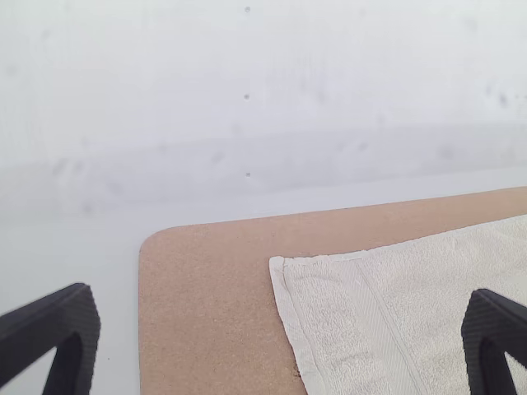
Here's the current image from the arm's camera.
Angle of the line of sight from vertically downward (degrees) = 55
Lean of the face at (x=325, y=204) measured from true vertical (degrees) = 90
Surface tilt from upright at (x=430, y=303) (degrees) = 89
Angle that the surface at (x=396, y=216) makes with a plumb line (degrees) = 89
